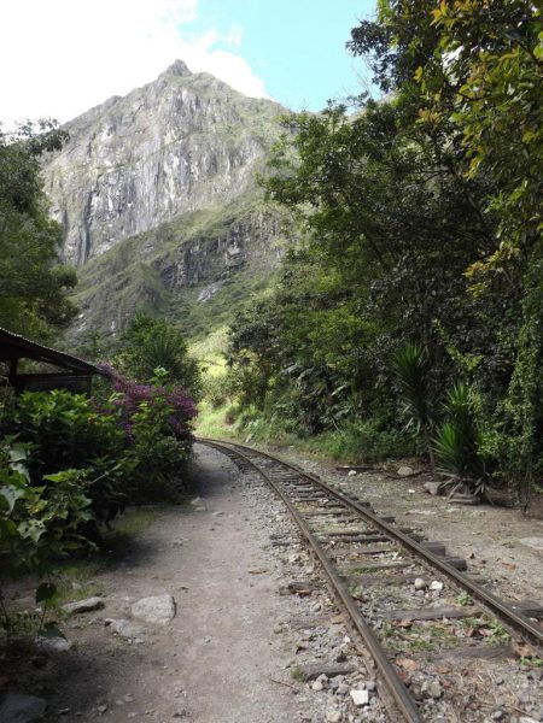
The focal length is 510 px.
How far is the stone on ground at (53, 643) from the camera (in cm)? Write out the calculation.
Endpoints: (36, 642), (71, 643)
Actual size ~ 26.0 cm
Apparent size = sqrt((71 - 36)**2 + (643 - 642)**2) = 35 px
Depth = focal length * actual size / apparent size = 510 * 26.0 / 35 = 378.9 cm
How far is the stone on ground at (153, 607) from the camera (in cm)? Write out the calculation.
Endpoints: (130, 609), (176, 609)
Actual size ~ 40.8 cm
Apparent size = 176 - 130 = 46 px
Depth = focal length * actual size / apparent size = 510 * 40.8 / 46 = 452.3 cm
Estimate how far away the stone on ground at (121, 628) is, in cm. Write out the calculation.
Endpoints: (105, 622), (141, 635)
Actual size ~ 32.0 cm
Apparent size = sqrt((141 - 105)**2 + (635 - 622)**2) = 38 px
Depth = focal length * actual size / apparent size = 510 * 32.0 / 38 = 429.5 cm
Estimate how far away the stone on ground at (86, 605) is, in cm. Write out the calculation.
Endpoints: (64, 611), (103, 601)
Actual size ~ 36.3 cm
Apparent size = sqrt((103 - 64)**2 + (611 - 601)**2) = 40 px
Depth = focal length * actual size / apparent size = 510 * 36.3 / 40 = 462.8 cm
